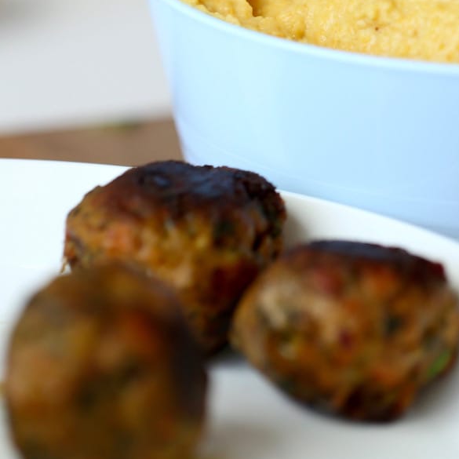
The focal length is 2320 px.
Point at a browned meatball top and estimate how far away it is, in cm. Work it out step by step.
Location: (184, 235)
Endpoints: (71, 213), (278, 252)
Size in the image = sqrt((278 - 71)^2 + (252 - 213)^2) = 211 px
Actual size ≈ 3.6 cm
Depth = focal length * actual size / size in the image = 2320 * 3.6 / 211 = 39.6 cm
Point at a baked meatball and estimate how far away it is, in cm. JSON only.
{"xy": [351, 327], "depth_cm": 37.3}
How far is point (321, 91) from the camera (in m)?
0.425
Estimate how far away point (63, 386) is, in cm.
35.3
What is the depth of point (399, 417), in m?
0.384
